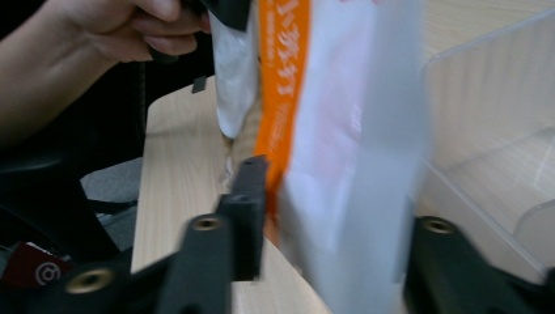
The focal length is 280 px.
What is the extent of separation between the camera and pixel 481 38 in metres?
0.163

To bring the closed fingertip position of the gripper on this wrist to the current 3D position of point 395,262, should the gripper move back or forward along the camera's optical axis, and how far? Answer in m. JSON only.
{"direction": "back", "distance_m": 0.050}

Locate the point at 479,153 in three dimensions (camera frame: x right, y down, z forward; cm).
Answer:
(15.5, -0.3, 21.5)

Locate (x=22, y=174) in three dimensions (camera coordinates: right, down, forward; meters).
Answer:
(-0.280, 0.018, 0.311)

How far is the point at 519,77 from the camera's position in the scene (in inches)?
7.22

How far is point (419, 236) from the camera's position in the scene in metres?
0.068

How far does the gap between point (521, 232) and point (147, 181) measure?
32.3cm

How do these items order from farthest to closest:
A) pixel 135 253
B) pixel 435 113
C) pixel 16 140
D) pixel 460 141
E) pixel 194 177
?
pixel 16 140 → pixel 194 177 → pixel 135 253 → pixel 460 141 → pixel 435 113

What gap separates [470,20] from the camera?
35.1 centimetres

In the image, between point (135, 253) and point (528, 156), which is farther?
point (135, 253)

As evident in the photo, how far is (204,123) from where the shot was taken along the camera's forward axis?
0.363m

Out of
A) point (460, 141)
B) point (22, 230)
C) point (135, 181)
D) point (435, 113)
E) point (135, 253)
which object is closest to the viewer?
point (435, 113)

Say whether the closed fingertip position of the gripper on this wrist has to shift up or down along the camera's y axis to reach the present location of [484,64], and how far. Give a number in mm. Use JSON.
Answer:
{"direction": "up", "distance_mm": 66}

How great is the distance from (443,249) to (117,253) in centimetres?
52.9

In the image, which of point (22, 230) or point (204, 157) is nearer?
point (204, 157)

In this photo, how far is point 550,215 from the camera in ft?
0.561

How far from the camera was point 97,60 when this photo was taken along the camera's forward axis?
262mm

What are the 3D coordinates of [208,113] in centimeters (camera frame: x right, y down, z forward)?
(-9.0, -6.0, 37.7)

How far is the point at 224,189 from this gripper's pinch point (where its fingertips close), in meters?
0.167

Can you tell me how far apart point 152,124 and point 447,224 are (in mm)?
401

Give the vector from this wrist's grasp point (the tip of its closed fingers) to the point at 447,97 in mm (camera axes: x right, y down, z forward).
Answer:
(101, -47, 69)

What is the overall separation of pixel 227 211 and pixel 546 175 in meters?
0.222

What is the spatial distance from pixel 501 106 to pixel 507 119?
0.017 m

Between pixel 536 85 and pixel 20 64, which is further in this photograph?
pixel 20 64

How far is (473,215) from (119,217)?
53.46 inches

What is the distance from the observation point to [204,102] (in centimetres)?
40.2

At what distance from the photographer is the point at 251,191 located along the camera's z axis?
0.273 feet
